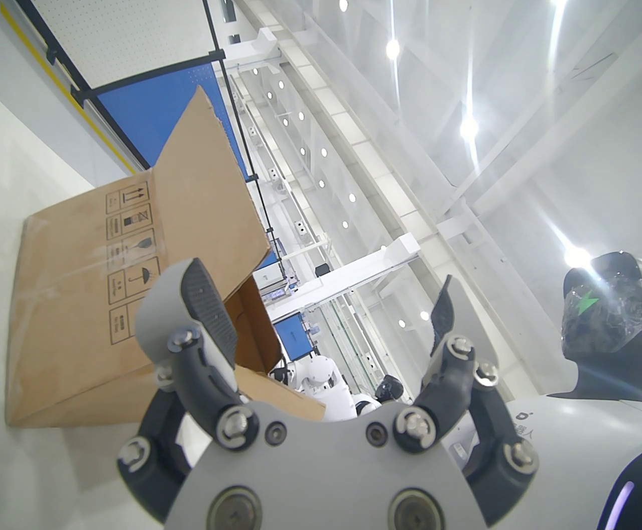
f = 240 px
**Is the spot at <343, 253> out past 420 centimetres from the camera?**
yep

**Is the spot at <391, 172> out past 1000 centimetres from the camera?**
nope

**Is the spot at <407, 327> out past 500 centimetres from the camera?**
yep

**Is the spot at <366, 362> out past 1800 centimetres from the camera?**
nope

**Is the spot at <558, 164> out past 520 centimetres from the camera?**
nope

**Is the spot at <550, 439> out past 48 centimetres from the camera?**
nope

